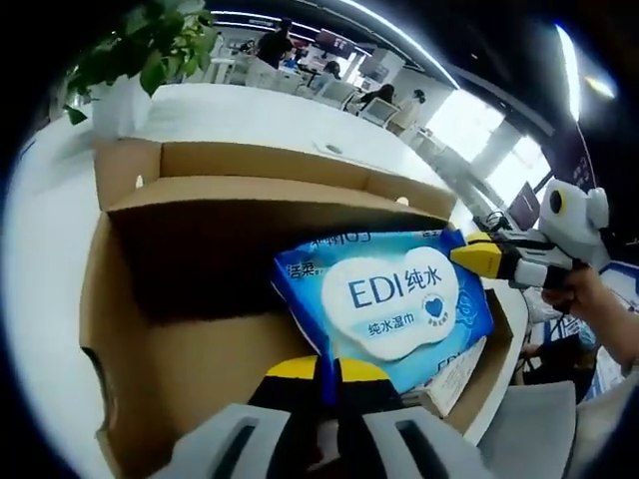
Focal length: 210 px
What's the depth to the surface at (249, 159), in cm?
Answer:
20.8 cm or so.
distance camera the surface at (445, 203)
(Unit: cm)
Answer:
Close to 22.0 cm.
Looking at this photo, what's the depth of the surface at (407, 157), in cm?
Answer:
The surface at (407, 157) sits about 74.7 cm away.
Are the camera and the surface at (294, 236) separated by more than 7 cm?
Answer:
yes
